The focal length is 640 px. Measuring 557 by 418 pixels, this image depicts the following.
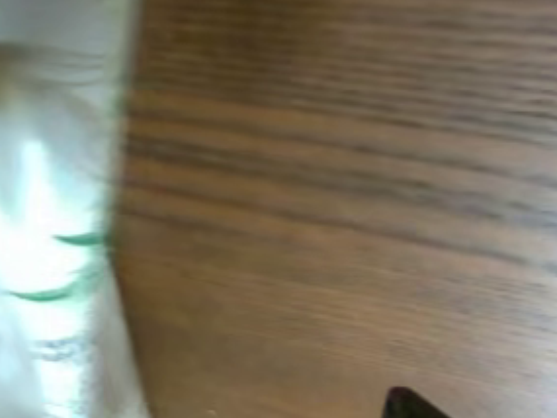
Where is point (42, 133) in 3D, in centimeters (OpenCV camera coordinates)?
(-5.0, -1.6, 12.9)

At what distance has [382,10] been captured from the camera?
113 mm

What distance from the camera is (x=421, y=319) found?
156 mm

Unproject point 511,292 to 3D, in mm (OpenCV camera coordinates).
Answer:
(48, 17, 145)

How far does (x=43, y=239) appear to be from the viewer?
142 millimetres

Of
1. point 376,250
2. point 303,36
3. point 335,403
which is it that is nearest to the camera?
point 303,36

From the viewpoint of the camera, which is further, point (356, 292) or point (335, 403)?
point (335, 403)

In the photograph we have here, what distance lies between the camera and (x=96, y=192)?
0.475 feet

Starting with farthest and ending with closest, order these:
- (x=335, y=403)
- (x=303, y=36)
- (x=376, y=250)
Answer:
(x=335, y=403) → (x=376, y=250) → (x=303, y=36)

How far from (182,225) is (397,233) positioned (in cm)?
5.0

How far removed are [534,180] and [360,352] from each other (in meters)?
0.06

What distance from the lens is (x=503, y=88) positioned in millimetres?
118

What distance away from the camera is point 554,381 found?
0.519 ft

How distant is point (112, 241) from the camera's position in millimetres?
164

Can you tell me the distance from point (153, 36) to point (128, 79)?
0.49 inches

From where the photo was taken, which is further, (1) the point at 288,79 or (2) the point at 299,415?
(2) the point at 299,415

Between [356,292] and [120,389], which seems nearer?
[356,292]

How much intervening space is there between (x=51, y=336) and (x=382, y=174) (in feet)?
0.30

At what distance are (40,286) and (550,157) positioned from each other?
11.3cm

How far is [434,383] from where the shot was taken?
16.8 centimetres

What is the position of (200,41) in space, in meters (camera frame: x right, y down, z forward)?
(-0.016, -0.033, 0.124)

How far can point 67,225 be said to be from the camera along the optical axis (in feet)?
0.47
